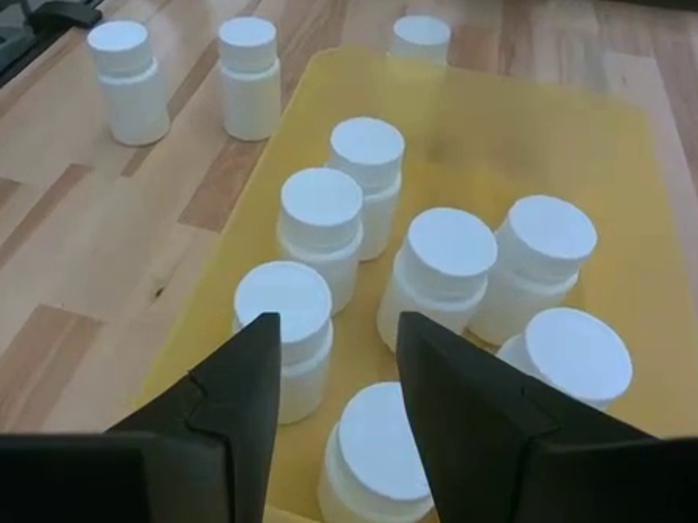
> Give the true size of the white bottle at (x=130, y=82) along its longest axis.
~76 mm
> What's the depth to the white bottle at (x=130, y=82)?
~309 mm
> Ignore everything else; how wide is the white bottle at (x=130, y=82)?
~35 mm
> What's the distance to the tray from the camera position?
~313 mm
